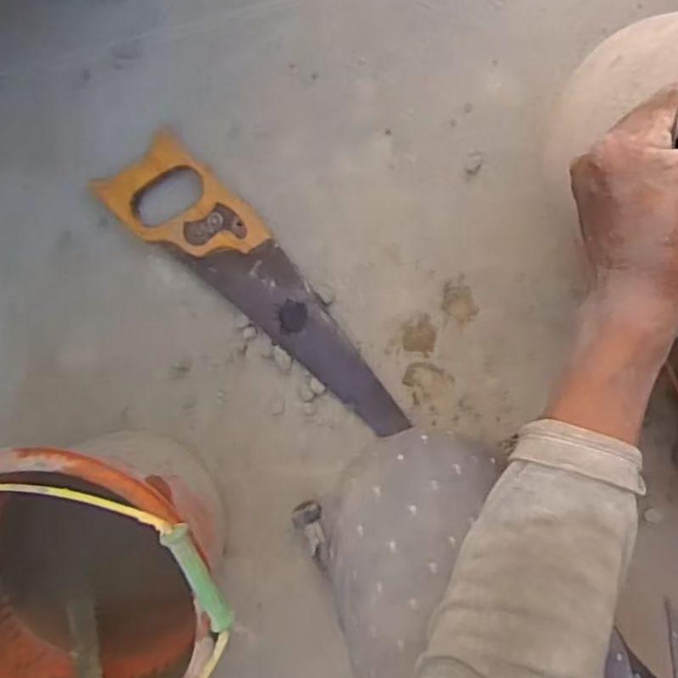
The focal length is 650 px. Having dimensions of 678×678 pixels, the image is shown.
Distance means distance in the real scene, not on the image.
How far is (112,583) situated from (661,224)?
55.5 cm

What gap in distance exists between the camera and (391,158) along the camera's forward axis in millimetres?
610

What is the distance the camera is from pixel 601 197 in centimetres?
30.8

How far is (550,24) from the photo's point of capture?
0.571m

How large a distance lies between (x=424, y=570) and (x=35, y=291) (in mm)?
522

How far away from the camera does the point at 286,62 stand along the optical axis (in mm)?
613

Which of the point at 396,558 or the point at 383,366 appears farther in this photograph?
the point at 383,366

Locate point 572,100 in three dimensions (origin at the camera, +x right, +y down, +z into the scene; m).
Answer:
(0.168, -0.172, 0.458)

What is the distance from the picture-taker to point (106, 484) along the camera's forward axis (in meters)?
0.479

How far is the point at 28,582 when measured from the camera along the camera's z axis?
2.113 feet

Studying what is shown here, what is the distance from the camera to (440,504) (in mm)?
387

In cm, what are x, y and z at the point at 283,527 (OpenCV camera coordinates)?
(-5.7, 19.5, 69.2)

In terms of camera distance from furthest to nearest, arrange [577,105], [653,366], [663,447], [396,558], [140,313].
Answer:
[140,313]
[663,447]
[577,105]
[396,558]
[653,366]

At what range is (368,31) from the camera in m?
0.596

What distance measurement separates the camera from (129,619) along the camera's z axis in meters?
0.617

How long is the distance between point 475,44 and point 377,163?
139 millimetres

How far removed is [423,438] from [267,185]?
0.324 metres

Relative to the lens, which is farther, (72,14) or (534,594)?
(72,14)

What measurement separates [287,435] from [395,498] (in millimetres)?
290

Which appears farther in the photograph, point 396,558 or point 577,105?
point 577,105

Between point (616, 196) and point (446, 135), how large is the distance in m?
0.326

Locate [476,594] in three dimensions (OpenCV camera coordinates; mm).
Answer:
(68, 126, 328)

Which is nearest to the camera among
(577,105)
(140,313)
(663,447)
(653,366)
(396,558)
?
(653,366)
